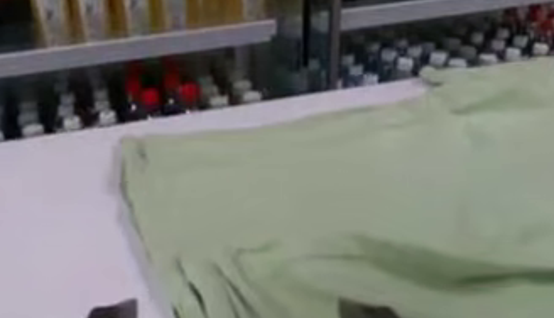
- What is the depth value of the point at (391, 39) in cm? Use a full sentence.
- In camera coordinates, the point at (391, 39) has a depth of 137.9 centimetres.
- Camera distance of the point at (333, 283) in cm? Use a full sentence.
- The camera sees the point at (333, 283) at a depth of 32.7 centimetres.
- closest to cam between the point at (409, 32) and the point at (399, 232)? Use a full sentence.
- In the depth comparison of the point at (409, 32) and the point at (399, 232), the closer one is the point at (399, 232).
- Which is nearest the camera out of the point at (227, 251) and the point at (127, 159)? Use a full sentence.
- The nearer to the camera, of the point at (227, 251) and the point at (127, 159), is the point at (227, 251).
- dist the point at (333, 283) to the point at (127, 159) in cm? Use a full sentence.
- A string stretched from the point at (333, 283) to the point at (127, 159) would measure 20.3 centimetres.
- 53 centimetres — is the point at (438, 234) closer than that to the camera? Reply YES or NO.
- YES
